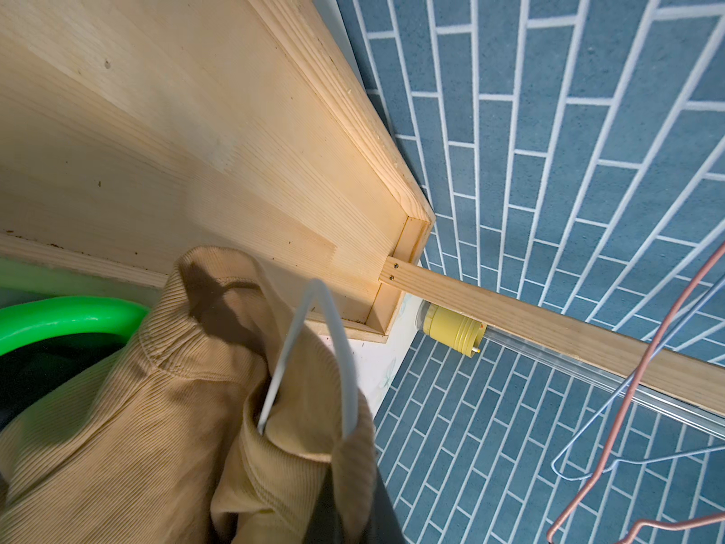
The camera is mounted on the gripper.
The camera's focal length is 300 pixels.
How much more depth does the surface at (x=202, y=117) have than the surface at (x=184, y=481)? (Unit: m) Answer in a sentence.
The gap is 0.086 m.
How much more depth does the surface at (x=560, y=53) have than the green basket near (x=21, y=324)? (Unit: m) Answer in a sentence.
The gap is 0.139 m.
How much more depth does the surface at (x=611, y=351) have than the surface at (x=662, y=78)? (Unit: m) Answer in a sentence.
The gap is 0.146 m.
Distance of the surface at (x=493, y=379) from the lens? (Unit: m) Answer in a sentence.
It's about 0.811 m away.
How far are the surface at (x=202, y=117) and the green basket near (x=21, y=324) from each other? (Unit: m) Answer in a sentence.
It comes to 0.174 m.
The surface at (x=637, y=467) — depth? (Unit: m) Tell me briefly.
Approximately 0.648 m.
